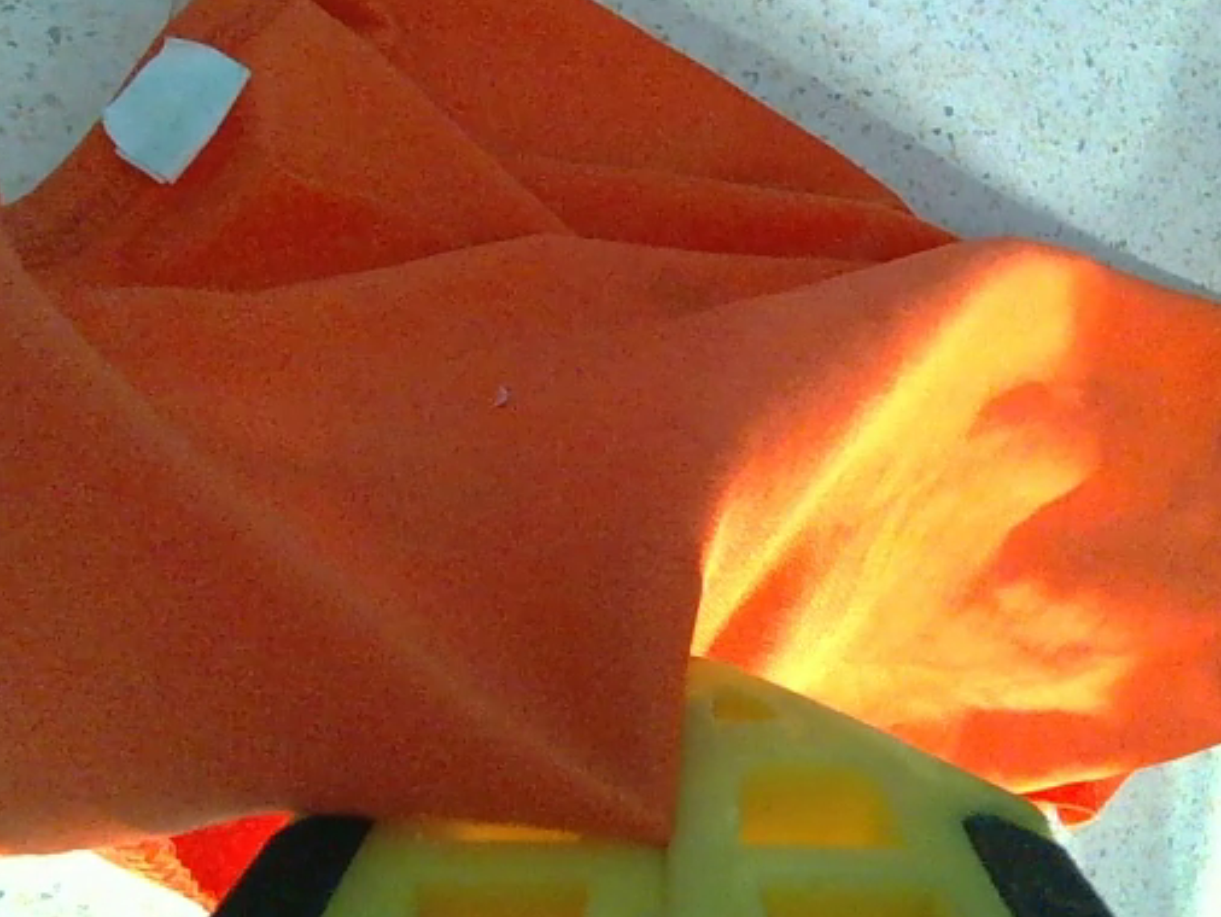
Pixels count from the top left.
camera to the small white tag distance pls
Answer: Approx. 8 inches.
